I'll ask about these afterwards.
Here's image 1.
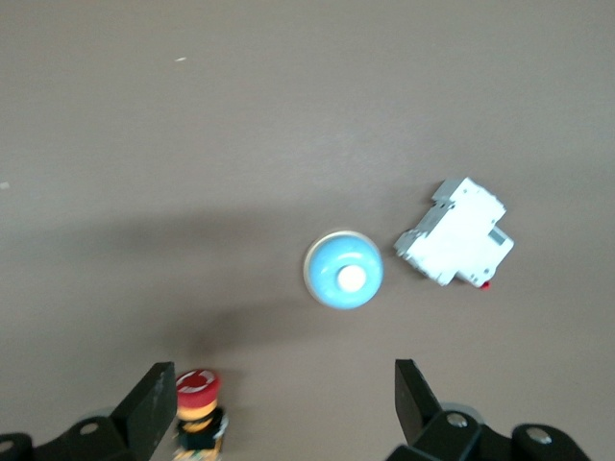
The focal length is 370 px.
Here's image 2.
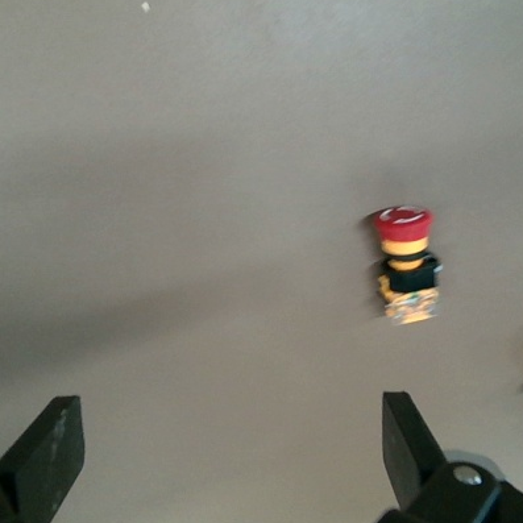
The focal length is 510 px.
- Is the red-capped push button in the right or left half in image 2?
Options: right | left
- right
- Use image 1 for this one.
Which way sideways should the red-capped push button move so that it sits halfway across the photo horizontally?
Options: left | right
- right
